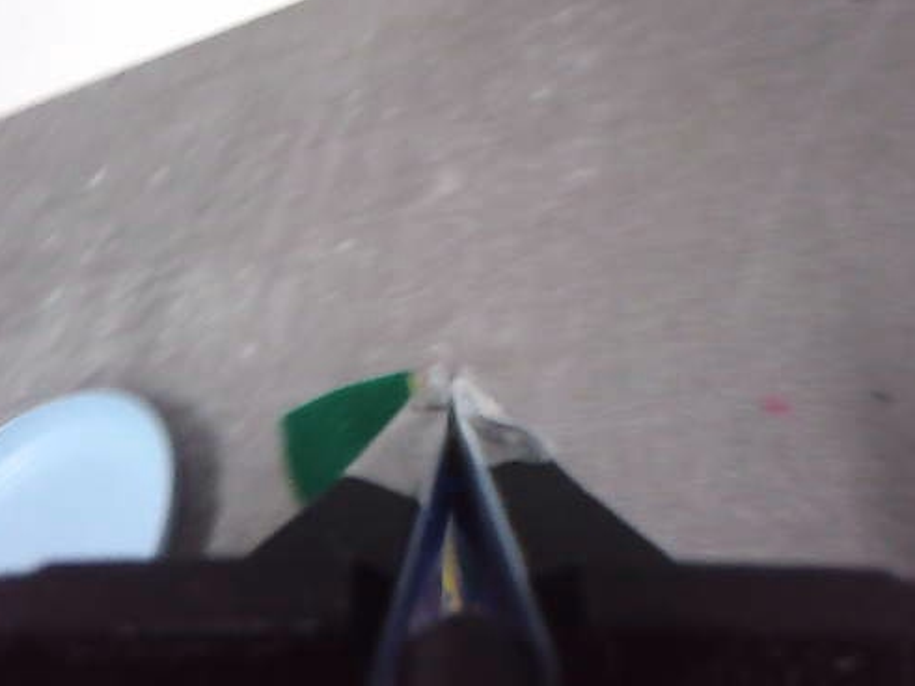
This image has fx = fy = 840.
[request] where's the plate at column 19, row 500 from the tool tip, lateral vertical and depth
[reply] left 242 mm, down 237 mm, forward 273 mm
